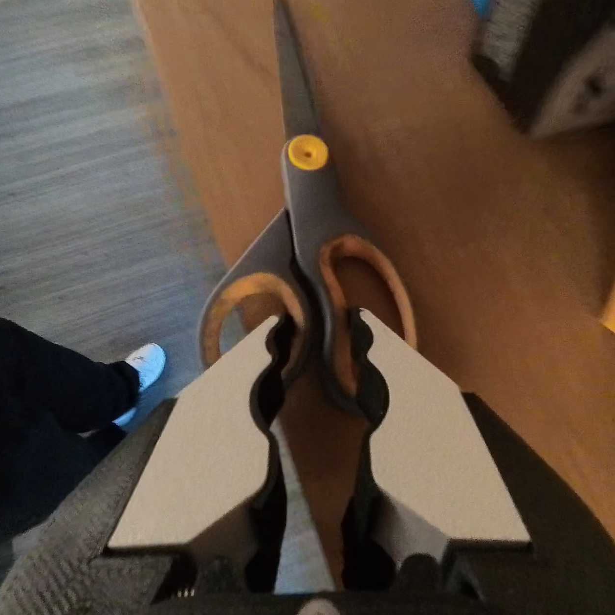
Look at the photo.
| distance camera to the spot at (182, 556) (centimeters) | 5.9 |
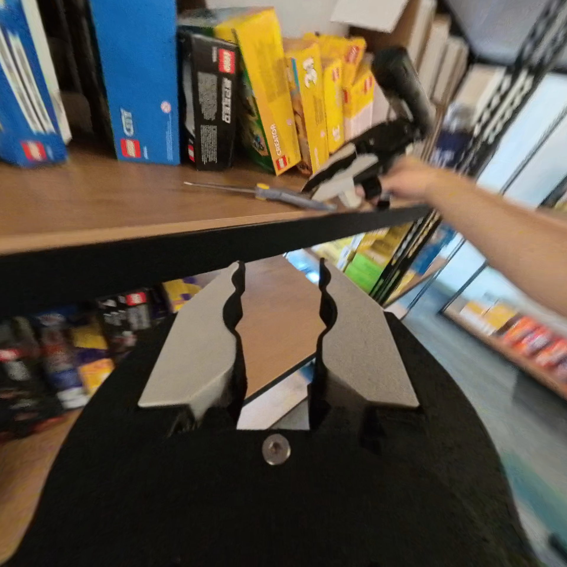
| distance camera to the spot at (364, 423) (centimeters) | 6.4 |
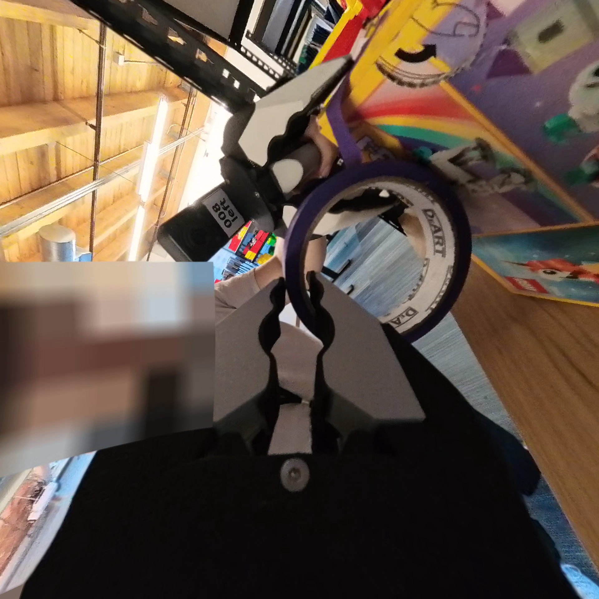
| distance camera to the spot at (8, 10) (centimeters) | 158.9 |
